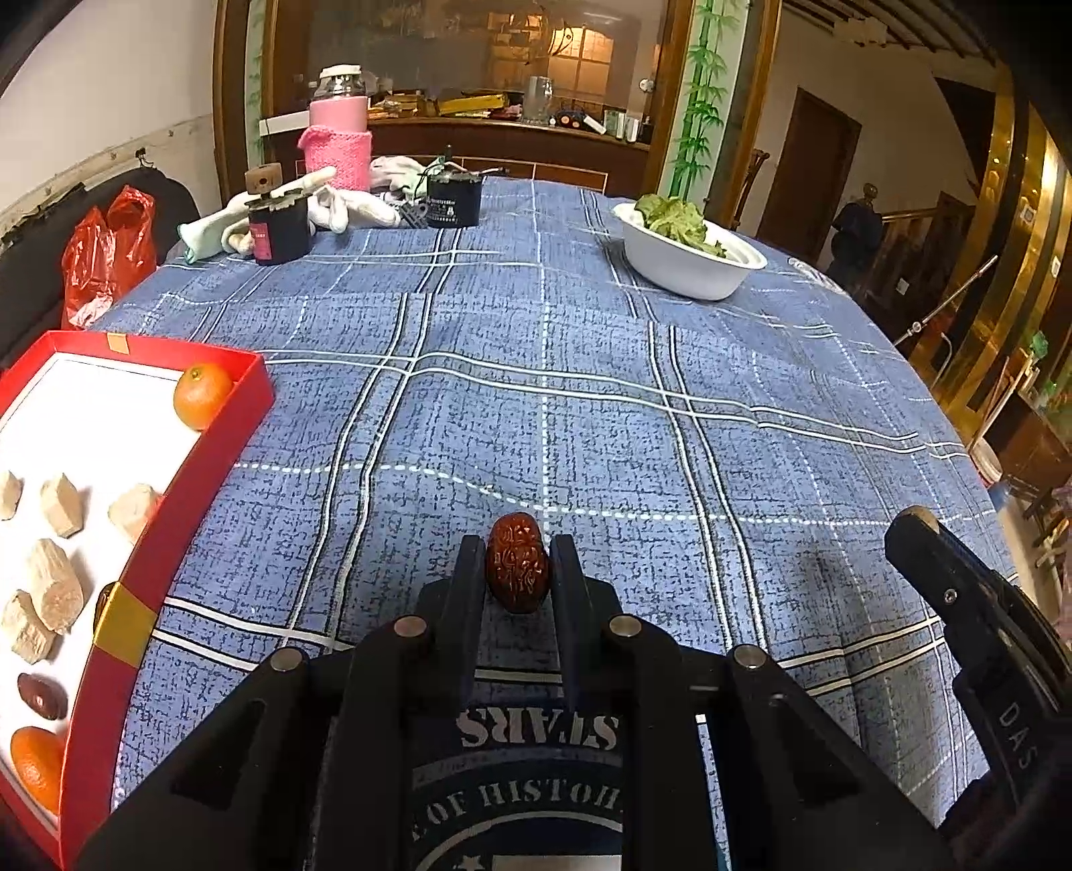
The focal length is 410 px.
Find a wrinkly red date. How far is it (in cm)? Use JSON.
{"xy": [516, 571], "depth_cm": 11.0}
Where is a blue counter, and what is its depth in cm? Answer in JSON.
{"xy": [671, 416], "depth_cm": 20.6}
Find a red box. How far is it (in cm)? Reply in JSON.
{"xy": [222, 443], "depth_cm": 14.0}
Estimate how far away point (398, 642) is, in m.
0.07
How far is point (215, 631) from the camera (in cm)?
10.2
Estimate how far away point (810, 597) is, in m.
0.14
